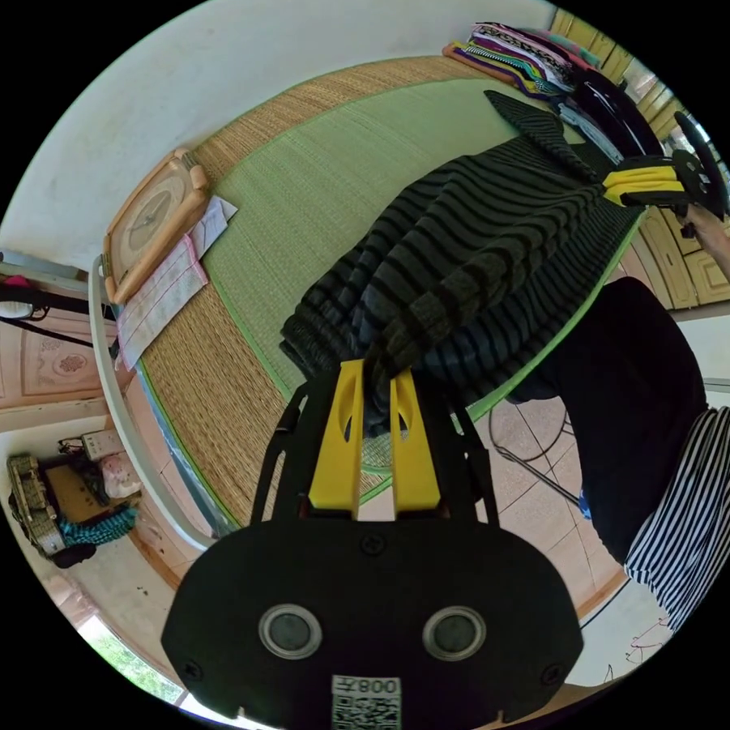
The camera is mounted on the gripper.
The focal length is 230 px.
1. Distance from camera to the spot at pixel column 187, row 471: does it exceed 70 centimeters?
no
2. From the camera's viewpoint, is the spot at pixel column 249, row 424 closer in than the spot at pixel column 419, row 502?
no
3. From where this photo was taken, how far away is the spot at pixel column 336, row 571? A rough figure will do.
Estimated at 4 centimeters.
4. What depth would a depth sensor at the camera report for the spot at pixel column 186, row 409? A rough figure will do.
The depth is 33 centimeters.
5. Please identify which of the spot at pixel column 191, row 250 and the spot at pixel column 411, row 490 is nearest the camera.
The spot at pixel column 411, row 490, by the look of it.
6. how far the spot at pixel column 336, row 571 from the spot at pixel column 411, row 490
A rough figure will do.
I get 3 centimeters.
